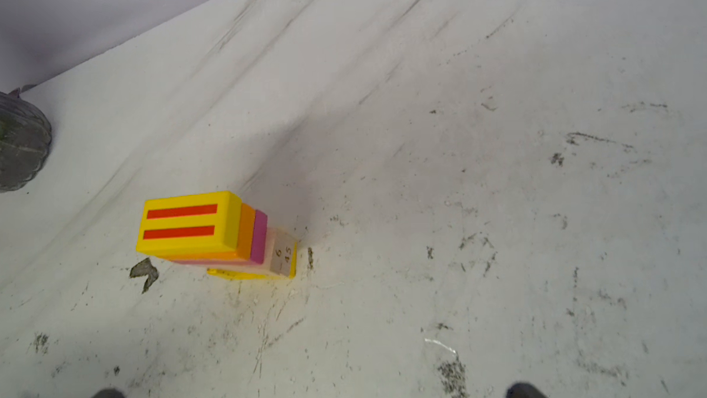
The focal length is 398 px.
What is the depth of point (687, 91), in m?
0.234
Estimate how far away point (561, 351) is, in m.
0.214
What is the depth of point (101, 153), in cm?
42.1
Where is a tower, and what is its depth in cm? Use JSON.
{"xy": [203, 232], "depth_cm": 20.5}
